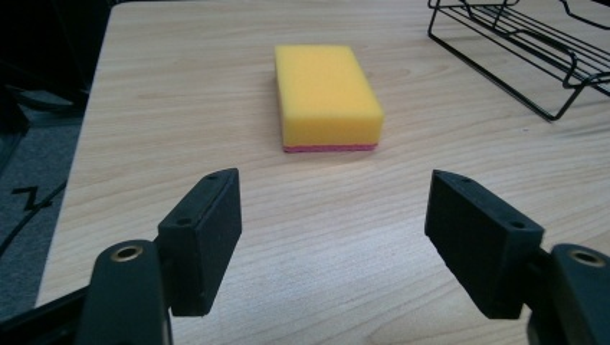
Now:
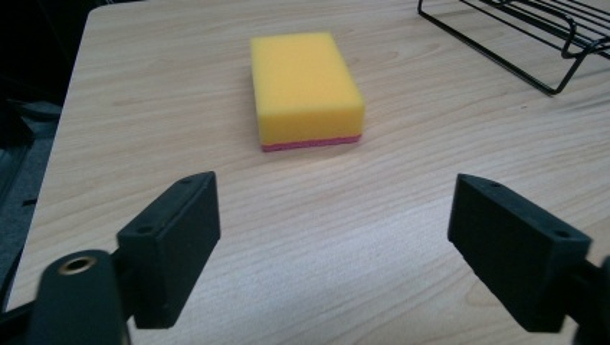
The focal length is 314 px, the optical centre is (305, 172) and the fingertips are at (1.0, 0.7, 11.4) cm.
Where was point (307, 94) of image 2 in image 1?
[330, 101]
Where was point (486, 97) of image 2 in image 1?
[492, 118]
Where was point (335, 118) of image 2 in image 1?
[356, 126]
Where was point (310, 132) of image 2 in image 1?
[330, 138]
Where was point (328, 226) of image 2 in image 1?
[347, 225]
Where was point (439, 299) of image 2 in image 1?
[449, 298]
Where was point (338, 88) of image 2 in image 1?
[359, 98]
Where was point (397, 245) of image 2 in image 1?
[411, 246]
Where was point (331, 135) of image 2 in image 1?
[349, 142]
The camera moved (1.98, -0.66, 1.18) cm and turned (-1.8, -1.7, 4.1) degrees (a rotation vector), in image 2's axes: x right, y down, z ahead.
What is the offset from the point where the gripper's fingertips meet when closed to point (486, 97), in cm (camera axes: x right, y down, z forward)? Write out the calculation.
Same point in image 1: (492, 118)
Lens distortion: small
With the camera's turn undone = (492, 118) rotated by (1.8, 1.7, -4.1) degrees = (501, 93)
Disparity in x = 501 - 486 = 15 px
Pixels from centre = 501 - 305 = 196 px
Depth = (focal length * move right - pixels from centre * move ahead) / disparity = (314 * 1.98 - 196 * 1.18) / 15 = (621.72 - 231.28) / 15 = 390.44 / 15 = 26.0 cm
Right of the camera ~ 15.2 cm
Down from the camera ~ -6.4 cm
From the fingertips = (right, down, depth) - fingertips = (15.2, -6.4, 26.0) - (1.0, 0.7, 11.4) = (14.2, -7.1, 14.6) cm
Is that point where the fingertips would close? no
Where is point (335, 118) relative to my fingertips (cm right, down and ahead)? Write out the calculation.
Same point in image 1: (356, 126)
Lens distortion: small
With the camera's turn undone = (356, 126) rotated by (1.8, 1.7, -4.1) degrees = (362, 112)
Disparity in x = 362 - 335 = 27 px
Pixels from centre = 362 - 305 = 57 px
Depth = (focal length * move right - pixels from centre * move ahead) / disparity = (314 * 1.98 - 57 * 1.18) / 27 = (621.72 - 67.26) / 27 = 554.46 / 27 = 20.5 cm
Right of the camera = (x - centre x) * depth / focal length = (335 - 305) * 20.5 / 314 = 2.0 cm
Down from the camera = (y - centre y) * depth / focal length = (118 - 172) * 20.5 / 314 = -3.5 cm
From the fingertips = (right, down, depth) - fingertips = (2.0, -3.5, 20.5) - (1.0, 0.7, 11.4) = (1.0, -4.2, 9.1) cm
Is that point where the fingertips would close? no
